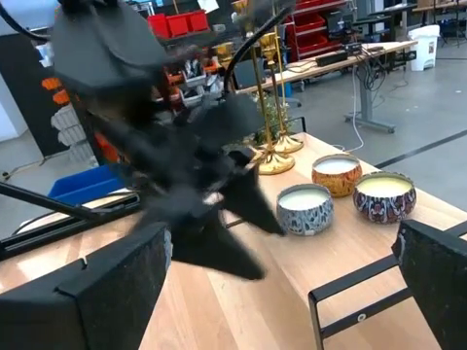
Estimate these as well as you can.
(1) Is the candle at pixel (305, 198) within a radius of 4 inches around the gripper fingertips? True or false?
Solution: False
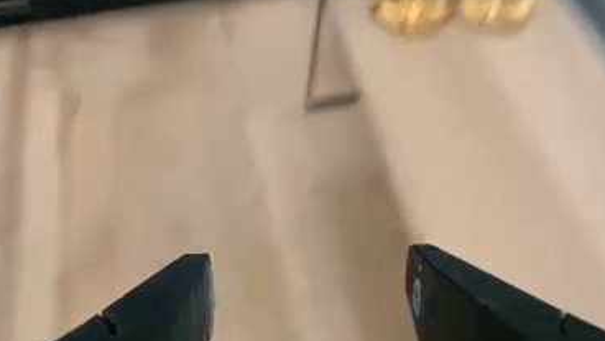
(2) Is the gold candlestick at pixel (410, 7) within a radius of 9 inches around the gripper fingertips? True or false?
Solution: False
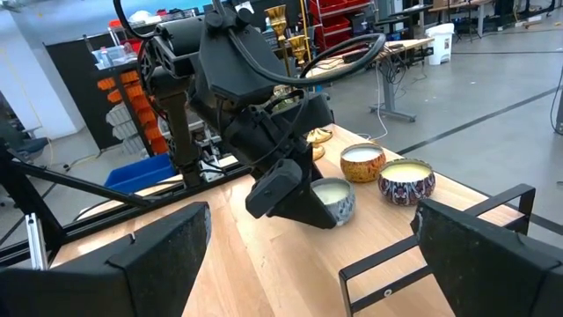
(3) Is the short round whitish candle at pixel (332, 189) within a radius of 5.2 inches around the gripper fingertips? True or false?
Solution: False
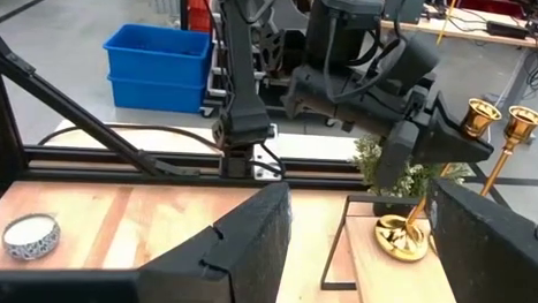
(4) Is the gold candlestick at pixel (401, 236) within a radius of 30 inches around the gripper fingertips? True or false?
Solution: True
